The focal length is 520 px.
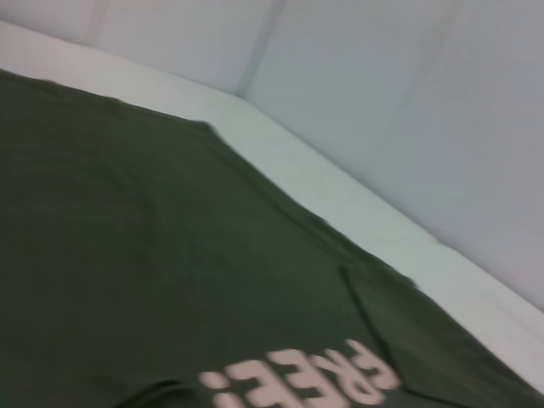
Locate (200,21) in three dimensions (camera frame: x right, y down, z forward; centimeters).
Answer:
(-13.4, -37.5, 105.1)

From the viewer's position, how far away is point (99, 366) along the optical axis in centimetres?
26.5

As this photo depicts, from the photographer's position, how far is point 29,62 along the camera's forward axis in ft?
2.265

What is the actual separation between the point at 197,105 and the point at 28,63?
31.0cm

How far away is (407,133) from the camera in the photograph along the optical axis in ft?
3.131

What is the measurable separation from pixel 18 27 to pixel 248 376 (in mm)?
754

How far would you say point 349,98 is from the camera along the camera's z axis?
1039 millimetres

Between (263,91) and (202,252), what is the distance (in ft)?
2.685

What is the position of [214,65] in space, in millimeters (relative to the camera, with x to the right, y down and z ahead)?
(-113, -308, 1130)

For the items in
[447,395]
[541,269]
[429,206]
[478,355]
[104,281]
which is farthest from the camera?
[429,206]

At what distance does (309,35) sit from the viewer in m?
1.108

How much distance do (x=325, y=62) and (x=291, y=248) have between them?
0.652 meters

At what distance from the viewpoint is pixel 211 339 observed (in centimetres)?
33.2

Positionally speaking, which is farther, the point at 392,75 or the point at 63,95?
the point at 392,75

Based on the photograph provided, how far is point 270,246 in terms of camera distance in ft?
1.687

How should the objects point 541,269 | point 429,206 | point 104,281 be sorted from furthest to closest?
point 429,206, point 541,269, point 104,281

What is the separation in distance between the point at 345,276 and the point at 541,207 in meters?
0.441

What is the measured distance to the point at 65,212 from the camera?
1.272 feet

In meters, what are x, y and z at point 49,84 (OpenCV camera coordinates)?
(-0.261, -0.148, 0.630)

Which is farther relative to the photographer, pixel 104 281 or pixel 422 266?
pixel 422 266

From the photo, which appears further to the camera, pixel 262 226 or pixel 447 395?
pixel 262 226

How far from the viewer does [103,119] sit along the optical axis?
61.8 centimetres

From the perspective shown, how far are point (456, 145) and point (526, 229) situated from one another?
18.0cm
